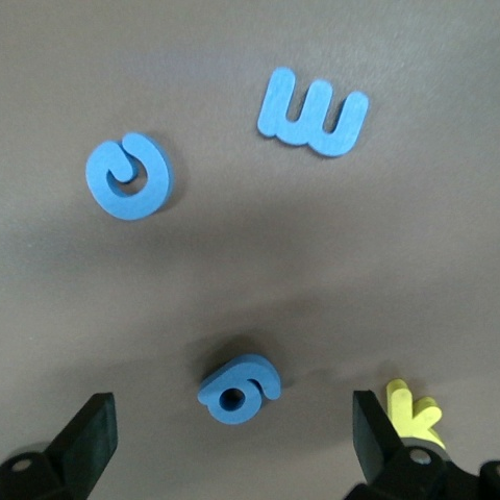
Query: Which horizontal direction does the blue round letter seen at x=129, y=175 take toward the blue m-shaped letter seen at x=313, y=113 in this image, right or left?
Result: Right.
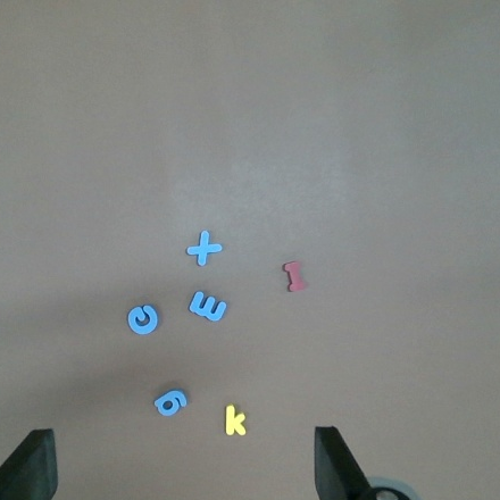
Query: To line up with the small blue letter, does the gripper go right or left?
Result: Left.
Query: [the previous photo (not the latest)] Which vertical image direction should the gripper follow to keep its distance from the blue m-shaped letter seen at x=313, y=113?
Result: Down.
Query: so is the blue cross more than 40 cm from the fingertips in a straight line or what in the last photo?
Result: No.
